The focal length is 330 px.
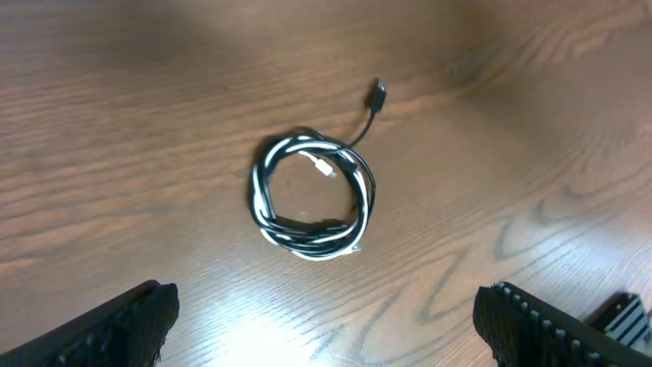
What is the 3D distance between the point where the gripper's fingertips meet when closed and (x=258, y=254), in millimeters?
244

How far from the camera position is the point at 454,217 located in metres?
0.421

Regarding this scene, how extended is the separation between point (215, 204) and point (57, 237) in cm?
12.6

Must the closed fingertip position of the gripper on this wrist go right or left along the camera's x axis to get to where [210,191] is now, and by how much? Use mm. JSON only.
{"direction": "left", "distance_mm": 112}

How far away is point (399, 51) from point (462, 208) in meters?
0.214

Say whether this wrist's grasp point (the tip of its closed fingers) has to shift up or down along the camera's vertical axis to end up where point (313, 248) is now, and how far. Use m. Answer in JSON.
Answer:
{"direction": "down", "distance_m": 0.031}

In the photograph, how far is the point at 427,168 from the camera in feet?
1.349

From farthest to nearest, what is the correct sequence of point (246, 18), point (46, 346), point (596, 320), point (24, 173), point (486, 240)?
point (596, 320) → point (486, 240) → point (246, 18) → point (24, 173) → point (46, 346)

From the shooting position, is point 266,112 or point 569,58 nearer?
point 266,112

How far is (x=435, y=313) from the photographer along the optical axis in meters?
0.398

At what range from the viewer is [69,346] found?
0.061 meters

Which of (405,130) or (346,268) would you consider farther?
(405,130)

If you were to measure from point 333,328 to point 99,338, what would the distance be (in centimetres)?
31.0

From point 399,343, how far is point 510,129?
32.9cm

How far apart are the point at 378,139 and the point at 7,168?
1.121 feet

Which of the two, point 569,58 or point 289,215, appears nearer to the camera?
point 289,215

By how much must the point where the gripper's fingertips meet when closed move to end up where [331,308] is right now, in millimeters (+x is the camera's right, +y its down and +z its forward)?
(4, 98, 254)

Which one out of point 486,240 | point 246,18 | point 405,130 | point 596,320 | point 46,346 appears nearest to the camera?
point 46,346

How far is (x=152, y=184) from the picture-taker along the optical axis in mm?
298

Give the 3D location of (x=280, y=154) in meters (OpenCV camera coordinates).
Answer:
(-0.047, -0.029, 0.329)

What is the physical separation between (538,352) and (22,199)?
0.349 meters

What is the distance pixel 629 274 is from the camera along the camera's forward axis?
1.786 feet

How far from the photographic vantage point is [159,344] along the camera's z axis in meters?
0.094

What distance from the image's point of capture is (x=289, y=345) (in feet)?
1.084

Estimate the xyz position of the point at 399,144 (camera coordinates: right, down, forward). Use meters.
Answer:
(0.086, -0.048, 0.400)

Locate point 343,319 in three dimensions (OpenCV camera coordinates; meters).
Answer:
(0.017, 0.145, 0.354)

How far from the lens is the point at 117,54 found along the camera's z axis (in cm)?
29.7
